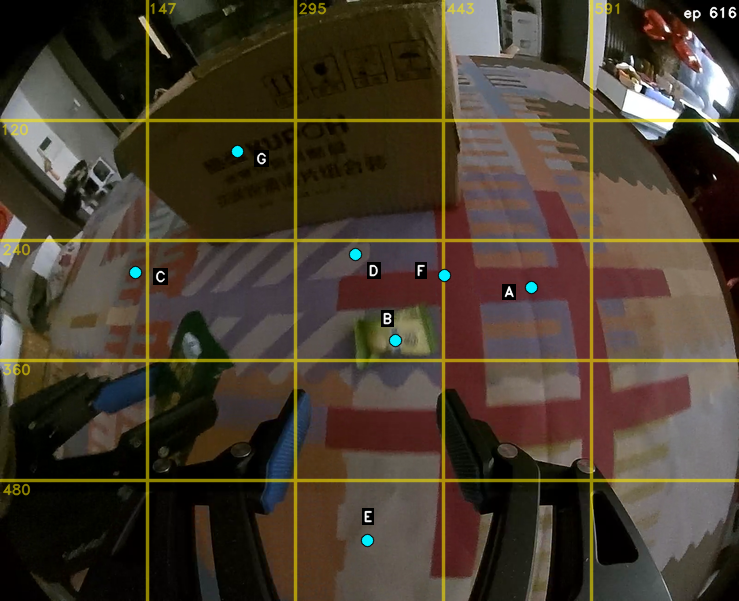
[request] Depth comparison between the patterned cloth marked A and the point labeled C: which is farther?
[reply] the point labeled C
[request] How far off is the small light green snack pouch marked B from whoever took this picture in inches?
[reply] about 6.3 inches
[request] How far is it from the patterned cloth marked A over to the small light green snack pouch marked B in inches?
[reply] about 3.8 inches
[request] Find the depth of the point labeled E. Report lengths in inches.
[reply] about 5.1 inches
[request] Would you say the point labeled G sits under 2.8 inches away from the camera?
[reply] no
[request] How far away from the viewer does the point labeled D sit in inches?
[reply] about 8.0 inches
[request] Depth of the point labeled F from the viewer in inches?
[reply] about 7.1 inches
